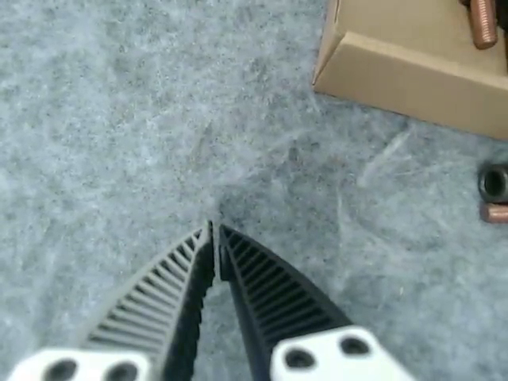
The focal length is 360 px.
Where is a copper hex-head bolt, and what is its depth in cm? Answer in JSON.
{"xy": [487, 23], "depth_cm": 18.5}
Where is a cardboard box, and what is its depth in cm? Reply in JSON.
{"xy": [399, 55], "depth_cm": 13.9}
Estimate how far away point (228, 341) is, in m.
0.142
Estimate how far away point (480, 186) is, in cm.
16.8
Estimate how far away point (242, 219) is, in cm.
15.5
